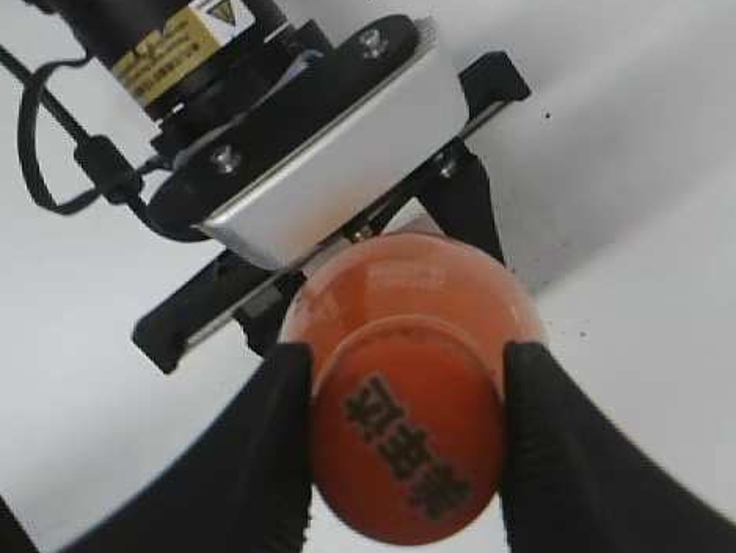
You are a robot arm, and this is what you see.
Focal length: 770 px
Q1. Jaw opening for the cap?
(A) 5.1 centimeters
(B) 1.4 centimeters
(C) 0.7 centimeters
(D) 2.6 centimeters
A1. D

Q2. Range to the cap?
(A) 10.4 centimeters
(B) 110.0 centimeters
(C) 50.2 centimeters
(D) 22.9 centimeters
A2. A

